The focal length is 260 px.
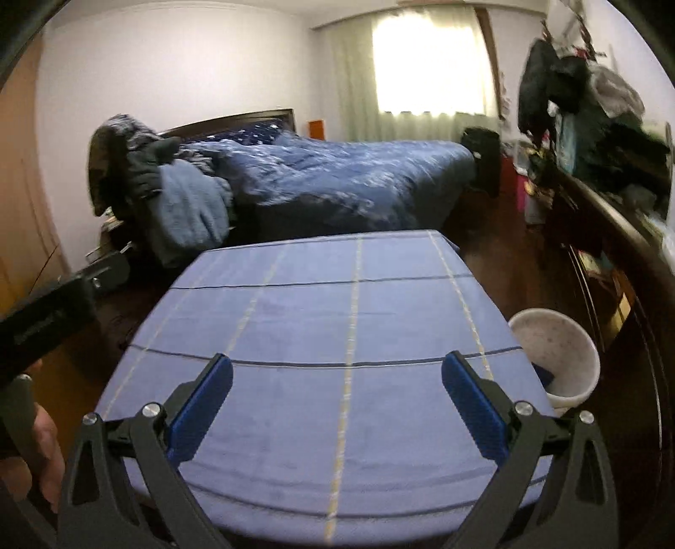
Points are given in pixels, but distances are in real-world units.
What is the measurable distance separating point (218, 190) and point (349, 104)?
9.829ft

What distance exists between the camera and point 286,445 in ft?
0.653

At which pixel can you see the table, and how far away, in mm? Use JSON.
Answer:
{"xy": [295, 320], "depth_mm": 349}

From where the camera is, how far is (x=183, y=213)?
2.310 feet

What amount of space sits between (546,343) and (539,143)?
1.606 m

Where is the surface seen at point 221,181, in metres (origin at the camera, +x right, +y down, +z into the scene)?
(-0.453, -0.381, 0.871)

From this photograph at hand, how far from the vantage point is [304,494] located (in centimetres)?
15.8

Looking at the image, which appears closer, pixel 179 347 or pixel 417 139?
pixel 179 347

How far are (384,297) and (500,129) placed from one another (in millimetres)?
3059

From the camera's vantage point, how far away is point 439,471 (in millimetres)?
161

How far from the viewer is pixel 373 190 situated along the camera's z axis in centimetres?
69.1

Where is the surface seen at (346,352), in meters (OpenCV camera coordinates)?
(0.009, 0.083, 0.292)

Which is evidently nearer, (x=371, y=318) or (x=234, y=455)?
(x=234, y=455)

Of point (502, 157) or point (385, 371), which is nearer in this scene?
point (385, 371)

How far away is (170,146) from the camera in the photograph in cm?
70.9

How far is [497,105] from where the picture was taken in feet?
6.564

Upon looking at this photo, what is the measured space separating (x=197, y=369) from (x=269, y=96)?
3137 mm

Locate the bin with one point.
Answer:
(561, 359)

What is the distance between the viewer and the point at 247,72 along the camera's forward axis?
200.8 centimetres
